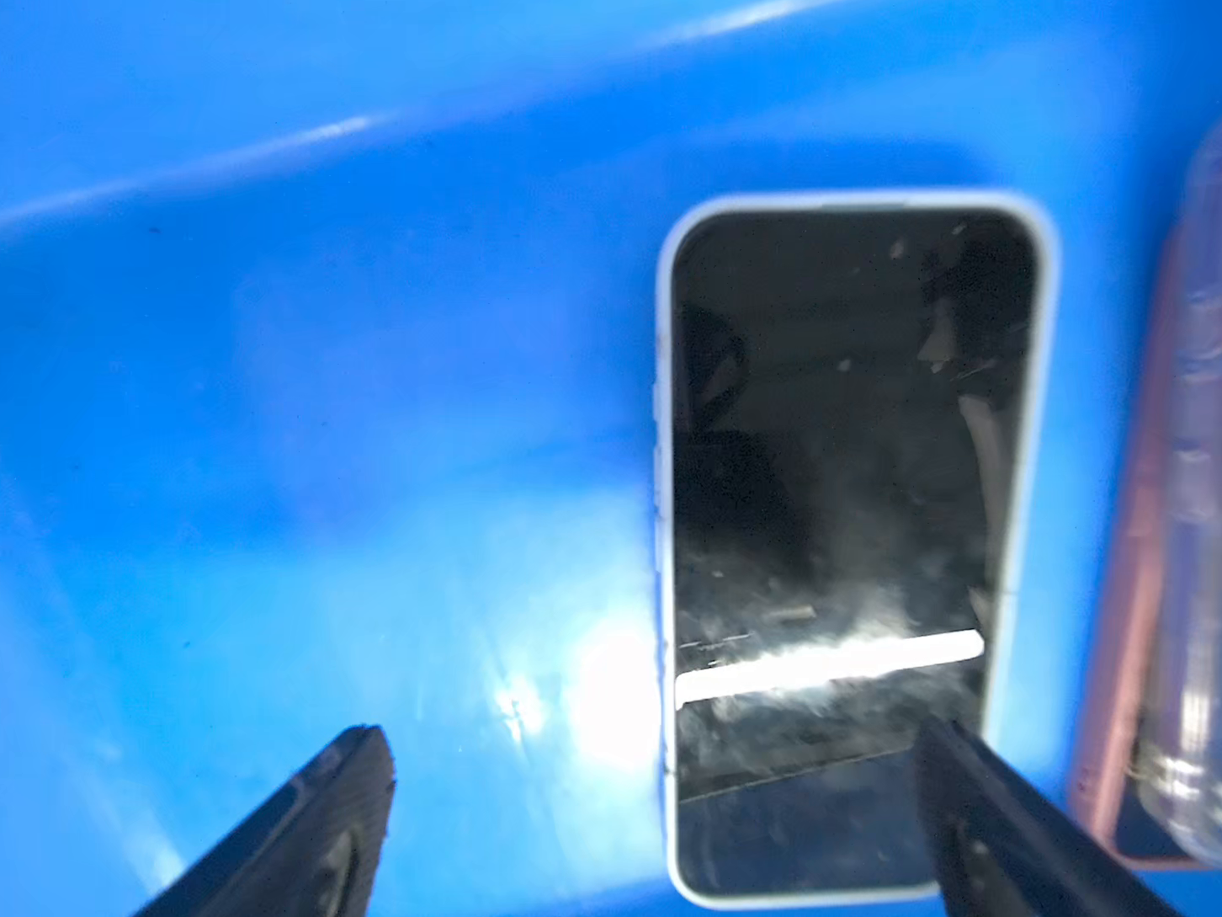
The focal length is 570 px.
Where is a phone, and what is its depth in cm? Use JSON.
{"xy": [851, 314], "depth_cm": 11.1}
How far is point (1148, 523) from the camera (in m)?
0.123
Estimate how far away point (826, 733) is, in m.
0.134
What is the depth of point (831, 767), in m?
0.136
